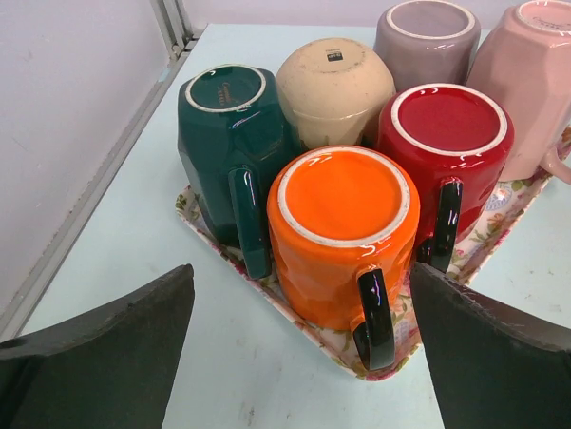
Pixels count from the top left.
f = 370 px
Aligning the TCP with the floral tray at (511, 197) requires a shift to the right.
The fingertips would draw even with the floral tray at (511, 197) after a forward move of thirteen centimetres.
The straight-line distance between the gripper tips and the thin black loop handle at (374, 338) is six centimetres.
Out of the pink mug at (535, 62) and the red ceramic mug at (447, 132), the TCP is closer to the red ceramic mug.
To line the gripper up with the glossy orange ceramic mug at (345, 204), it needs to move two centimetres right.
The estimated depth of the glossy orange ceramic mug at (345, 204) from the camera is twenty centimetres.
